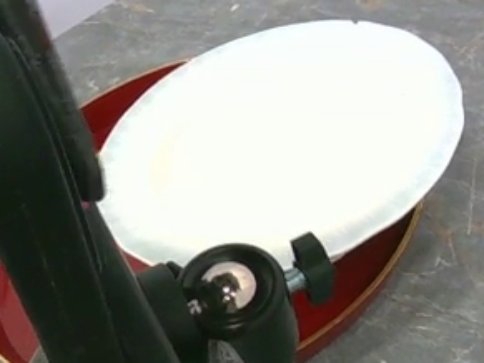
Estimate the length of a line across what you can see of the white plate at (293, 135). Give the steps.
True size ≈ 20.5 cm
Opposite edges: (105, 143), (456, 143)
Size in the image = 456 - 105 = 351 px
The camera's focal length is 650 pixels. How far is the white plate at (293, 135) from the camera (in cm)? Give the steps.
Distance from the camera = focal length · true size / size in the image = 650 · 20.5 / 351 = 38.0 cm
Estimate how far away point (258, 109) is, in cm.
42.0
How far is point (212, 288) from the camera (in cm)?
15.5
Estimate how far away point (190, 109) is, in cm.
42.5
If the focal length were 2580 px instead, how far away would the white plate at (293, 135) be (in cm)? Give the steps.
Distance from the camera = focal length · true size / size in the image = 2580 · 20.5 / 351 = 150.7 cm
